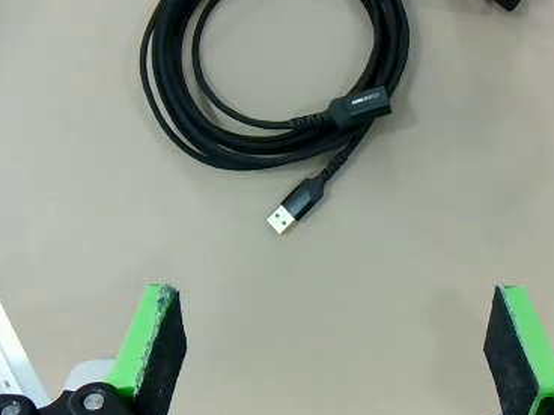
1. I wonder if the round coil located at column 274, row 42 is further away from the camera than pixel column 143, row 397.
Yep
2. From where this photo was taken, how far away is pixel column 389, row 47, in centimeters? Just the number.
29.8
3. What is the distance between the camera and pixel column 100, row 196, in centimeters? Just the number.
33.2
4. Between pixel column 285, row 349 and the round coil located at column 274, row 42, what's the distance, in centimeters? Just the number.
18.1
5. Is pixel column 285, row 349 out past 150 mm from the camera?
Yep
